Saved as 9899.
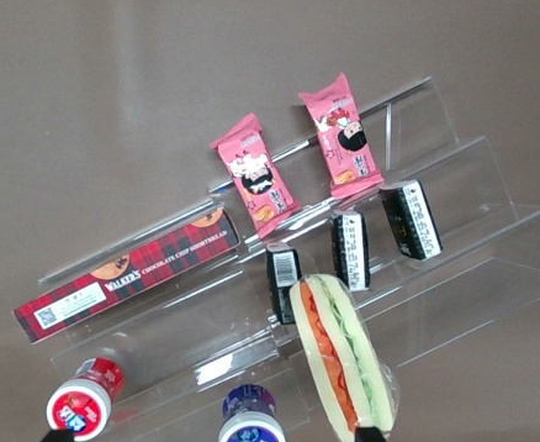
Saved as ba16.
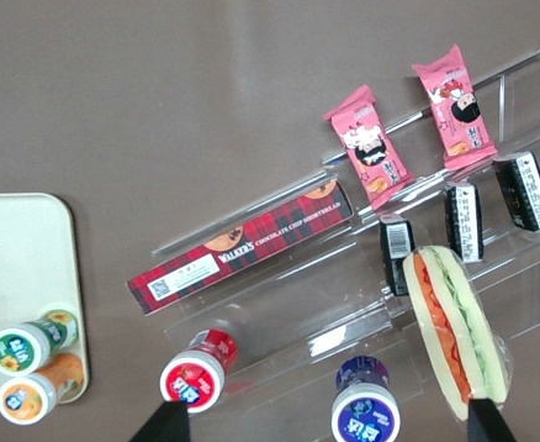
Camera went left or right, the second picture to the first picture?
right
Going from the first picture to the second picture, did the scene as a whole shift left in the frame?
no
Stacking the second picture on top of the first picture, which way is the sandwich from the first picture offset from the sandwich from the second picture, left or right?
left
